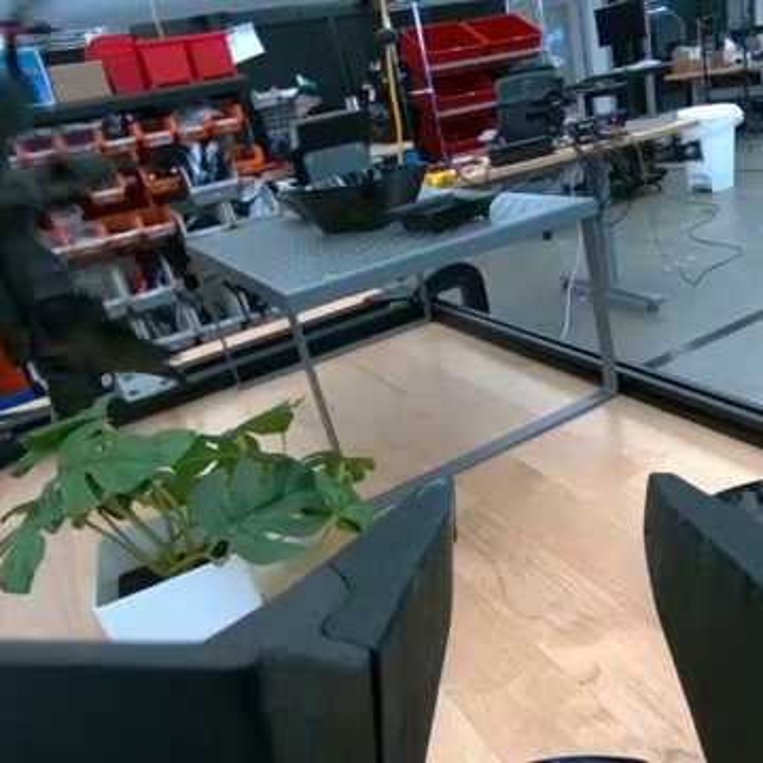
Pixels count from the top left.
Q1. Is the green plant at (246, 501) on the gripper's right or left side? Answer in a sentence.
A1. The side of the gripper that the green plant at (246, 501) is on is the left.

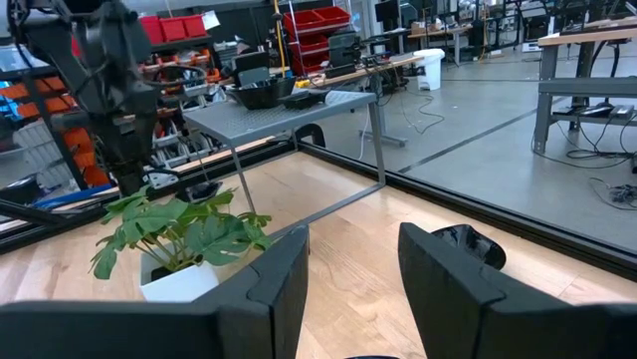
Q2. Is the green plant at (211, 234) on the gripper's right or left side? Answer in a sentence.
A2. The side of the gripper that the green plant at (211, 234) is on is the left.

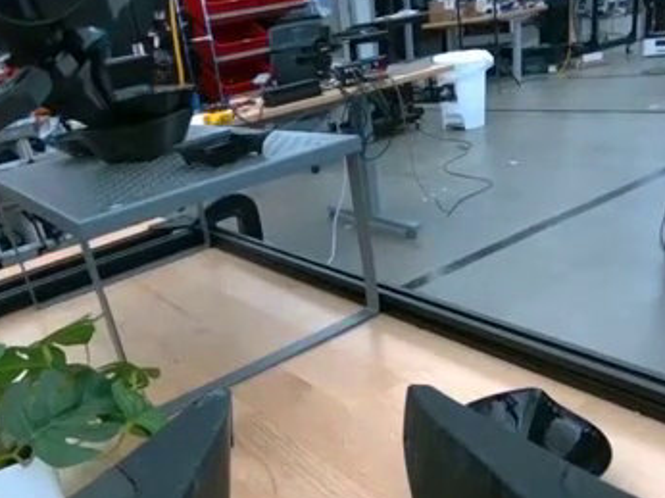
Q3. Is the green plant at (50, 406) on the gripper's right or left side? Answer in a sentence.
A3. The side of the gripper that the green plant at (50, 406) is on is the left.

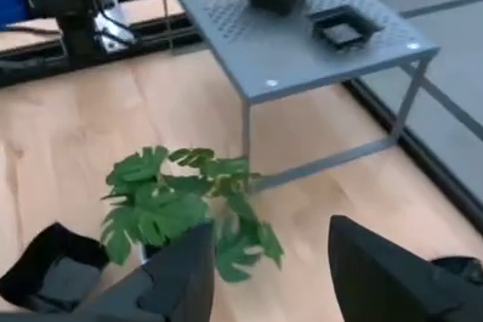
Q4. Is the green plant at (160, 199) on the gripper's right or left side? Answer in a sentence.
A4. The side of the gripper that the green plant at (160, 199) is on is the left.

